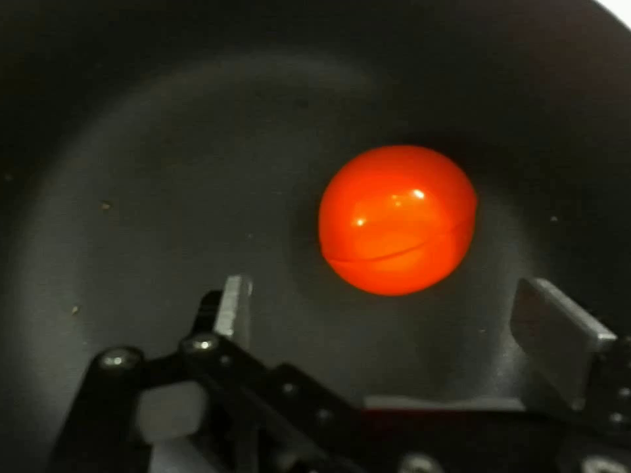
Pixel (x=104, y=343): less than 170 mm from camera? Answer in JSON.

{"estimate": false}

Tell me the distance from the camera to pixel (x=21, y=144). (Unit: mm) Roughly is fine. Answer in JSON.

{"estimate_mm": 182}

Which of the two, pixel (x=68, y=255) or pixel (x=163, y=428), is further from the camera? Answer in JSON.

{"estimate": "pixel (x=68, y=255)"}

